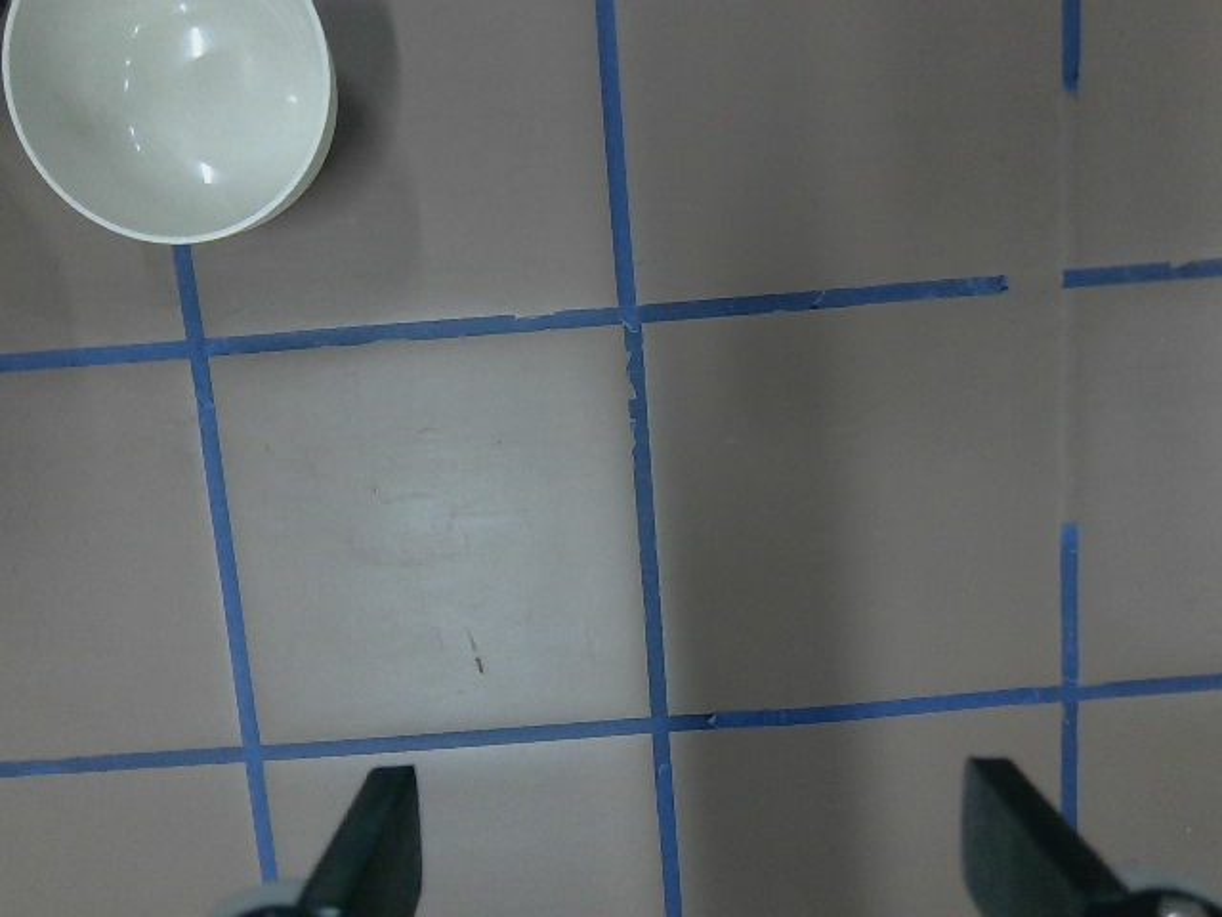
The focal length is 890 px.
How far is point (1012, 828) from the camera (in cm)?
12.5
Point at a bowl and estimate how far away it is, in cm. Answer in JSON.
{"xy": [176, 119], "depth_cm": 47.1}
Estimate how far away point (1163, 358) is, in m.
0.490
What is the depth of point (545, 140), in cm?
47.4
